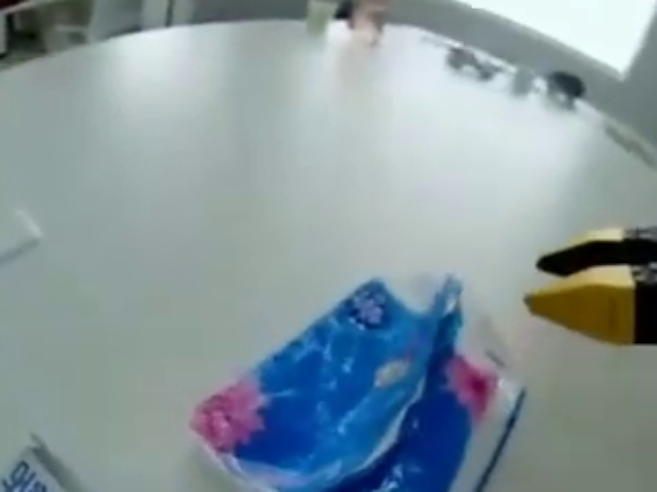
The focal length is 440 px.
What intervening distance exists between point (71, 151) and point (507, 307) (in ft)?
1.234

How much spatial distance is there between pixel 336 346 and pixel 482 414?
0.078m

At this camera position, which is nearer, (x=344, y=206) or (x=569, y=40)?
(x=344, y=206)

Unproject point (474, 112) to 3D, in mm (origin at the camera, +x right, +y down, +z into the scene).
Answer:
(222, -220, 643)

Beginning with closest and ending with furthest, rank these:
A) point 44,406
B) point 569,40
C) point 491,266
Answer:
point 44,406 < point 491,266 < point 569,40

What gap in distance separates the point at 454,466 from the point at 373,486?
4.1 centimetres

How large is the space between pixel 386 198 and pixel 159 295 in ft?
0.634

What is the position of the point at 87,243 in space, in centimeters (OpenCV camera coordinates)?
(-14.9, -0.9, 24.4)

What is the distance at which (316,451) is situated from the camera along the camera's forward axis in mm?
145

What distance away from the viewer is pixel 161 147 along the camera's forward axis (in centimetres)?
35.7

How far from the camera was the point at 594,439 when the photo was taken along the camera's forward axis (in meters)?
0.193

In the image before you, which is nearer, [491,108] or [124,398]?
[124,398]

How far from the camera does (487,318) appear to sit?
255mm

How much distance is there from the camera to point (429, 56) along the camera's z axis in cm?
100.2

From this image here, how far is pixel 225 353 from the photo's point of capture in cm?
19.9

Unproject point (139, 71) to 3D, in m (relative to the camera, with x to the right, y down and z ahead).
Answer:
(-0.263, -0.262, 0.548)

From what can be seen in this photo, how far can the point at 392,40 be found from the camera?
1095 mm

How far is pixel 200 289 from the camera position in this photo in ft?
0.752

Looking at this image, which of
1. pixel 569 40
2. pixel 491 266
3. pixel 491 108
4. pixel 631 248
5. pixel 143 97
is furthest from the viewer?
pixel 569 40

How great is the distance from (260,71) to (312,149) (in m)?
0.269

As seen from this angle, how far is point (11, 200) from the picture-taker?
0.273m

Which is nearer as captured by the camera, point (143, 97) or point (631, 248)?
point (631, 248)

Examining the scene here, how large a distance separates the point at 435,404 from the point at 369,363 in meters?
0.036
